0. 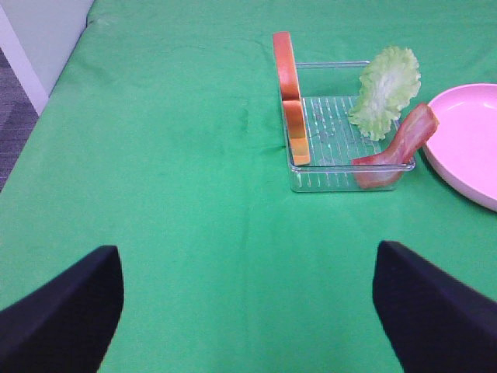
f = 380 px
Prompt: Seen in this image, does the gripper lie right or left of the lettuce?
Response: left

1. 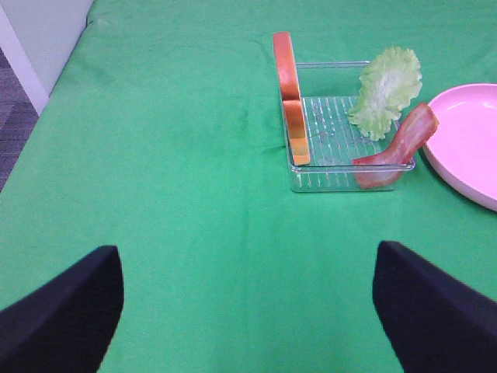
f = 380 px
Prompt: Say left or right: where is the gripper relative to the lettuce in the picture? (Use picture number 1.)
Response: left

